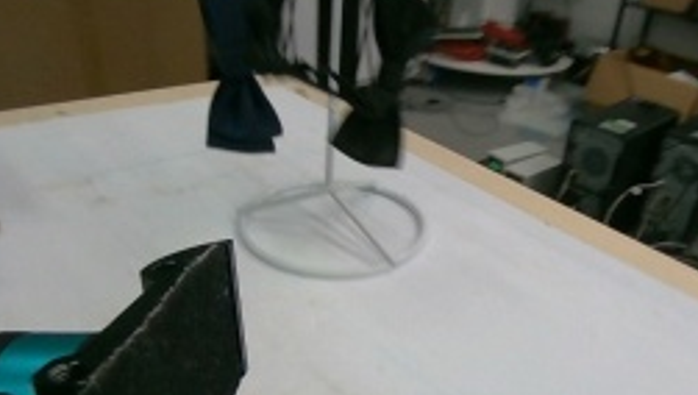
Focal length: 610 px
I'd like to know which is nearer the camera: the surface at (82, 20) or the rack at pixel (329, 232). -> The rack at pixel (329, 232).
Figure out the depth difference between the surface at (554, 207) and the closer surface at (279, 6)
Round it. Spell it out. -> Seven inches.
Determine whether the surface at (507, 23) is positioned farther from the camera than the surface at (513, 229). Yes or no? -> Yes.
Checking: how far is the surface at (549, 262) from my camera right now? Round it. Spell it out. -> Seventeen inches.
